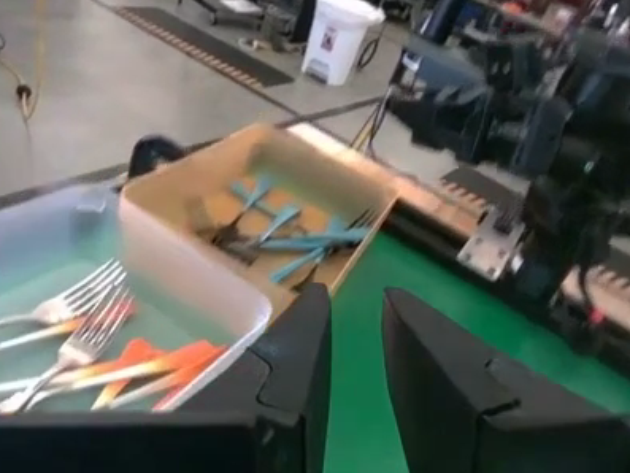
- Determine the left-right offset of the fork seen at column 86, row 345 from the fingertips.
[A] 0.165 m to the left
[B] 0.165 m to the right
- [A] 0.165 m to the left
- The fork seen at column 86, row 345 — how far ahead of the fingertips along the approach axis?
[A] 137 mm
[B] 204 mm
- [B] 204 mm
